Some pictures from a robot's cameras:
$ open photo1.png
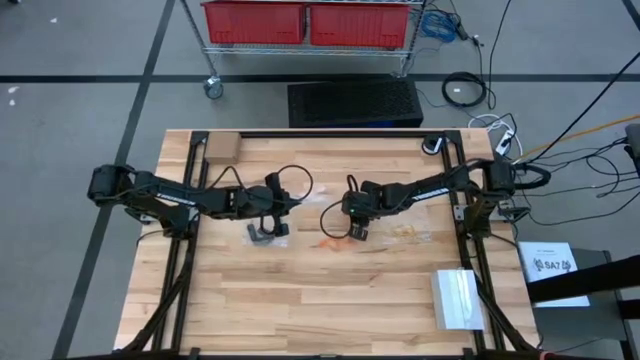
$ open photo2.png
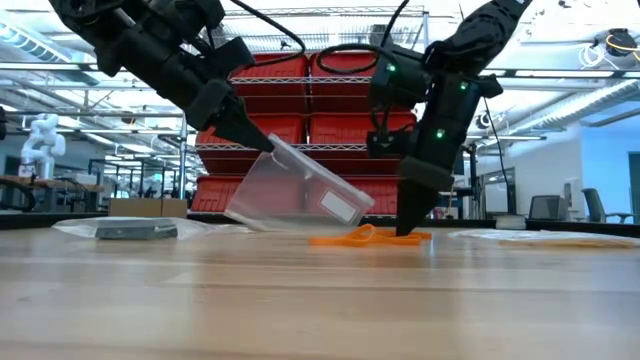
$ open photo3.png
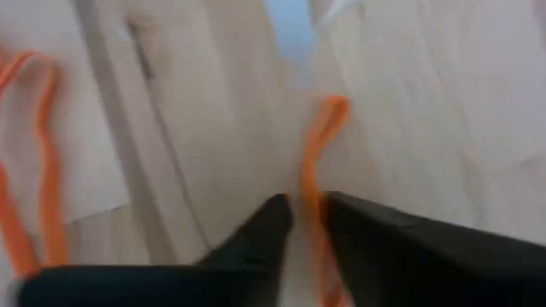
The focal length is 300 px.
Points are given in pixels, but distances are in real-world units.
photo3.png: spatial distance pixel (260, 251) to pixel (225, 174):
4cm
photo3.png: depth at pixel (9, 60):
10cm
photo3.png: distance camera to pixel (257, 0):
10cm
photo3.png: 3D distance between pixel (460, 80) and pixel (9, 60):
16cm
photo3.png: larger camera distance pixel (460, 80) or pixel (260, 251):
pixel (460, 80)
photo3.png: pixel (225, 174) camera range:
10cm
